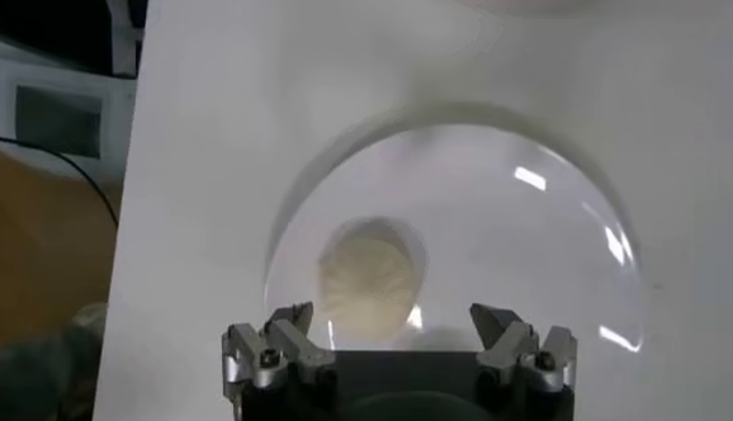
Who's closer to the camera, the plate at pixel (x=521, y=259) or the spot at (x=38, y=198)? the plate at pixel (x=521, y=259)
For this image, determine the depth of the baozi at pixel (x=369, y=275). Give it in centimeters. about 31.6 cm
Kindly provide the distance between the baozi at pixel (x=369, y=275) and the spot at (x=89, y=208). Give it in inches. about 39.2 in
